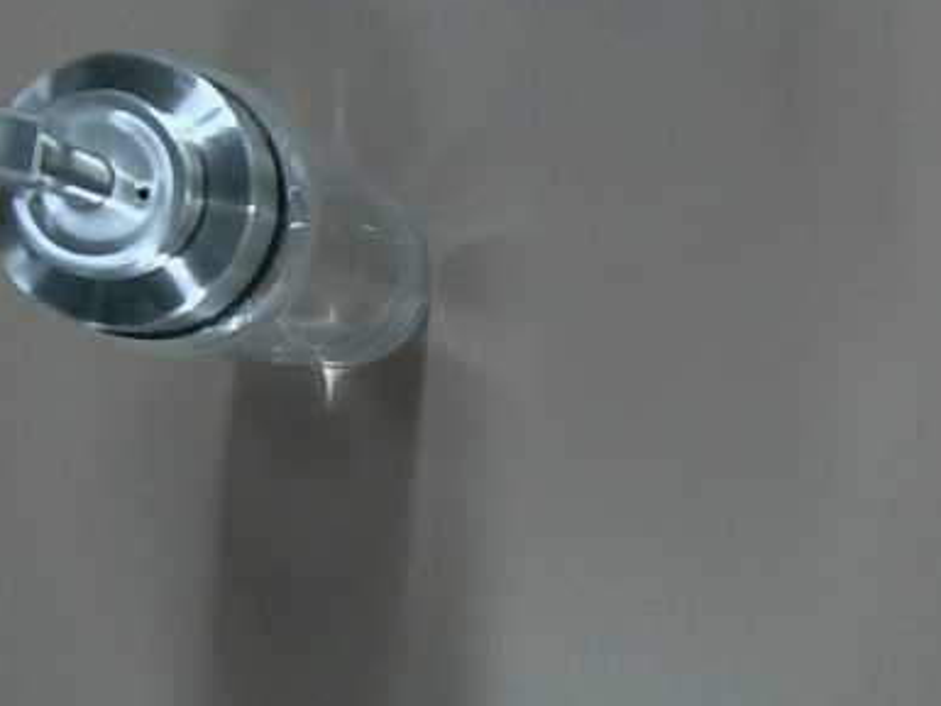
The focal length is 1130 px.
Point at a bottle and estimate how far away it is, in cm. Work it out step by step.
Pixel: (162, 203)
Opposite edges: (159, 352), (179, 64)
Size in pixels = √((179 - 159)² + (352 - 64)²) = 289 px
Actual size ≈ 5.6 cm
Distance = focal length · actual size / size in pixels = 1130 · 5.6 / 289 = 21.9 cm
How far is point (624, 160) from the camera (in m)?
0.37
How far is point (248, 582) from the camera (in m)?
0.37
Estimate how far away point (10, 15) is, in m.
0.38
